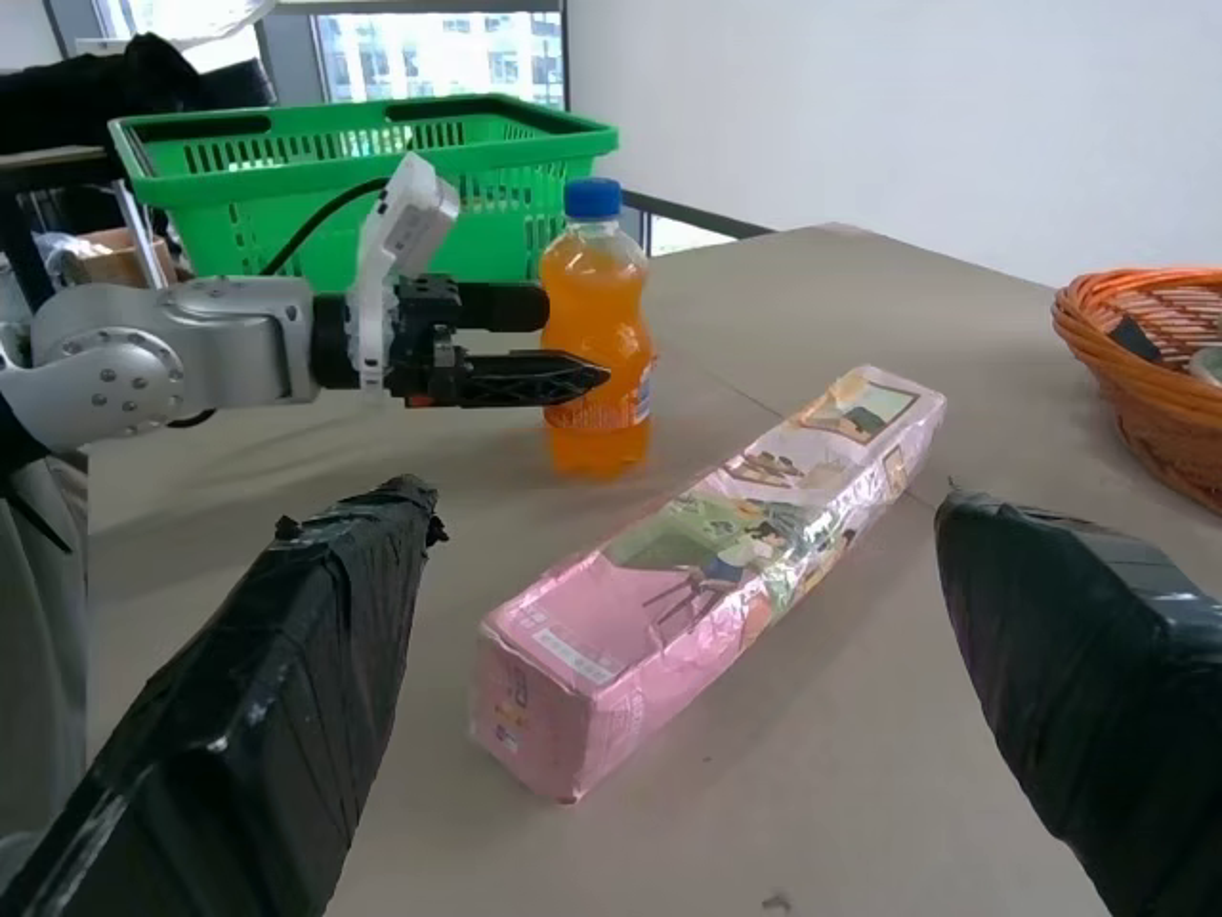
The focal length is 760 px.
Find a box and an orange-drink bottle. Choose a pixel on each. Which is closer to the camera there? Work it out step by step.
Box: at (631, 629), depth ≈ 23.1 cm
Orange-drink bottle: at (592, 268), depth ≈ 34.8 cm
Comparison: 23.1 < 34.8
Answer: box
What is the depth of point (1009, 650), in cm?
8.1
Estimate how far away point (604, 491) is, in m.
0.387
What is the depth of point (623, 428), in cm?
38.5
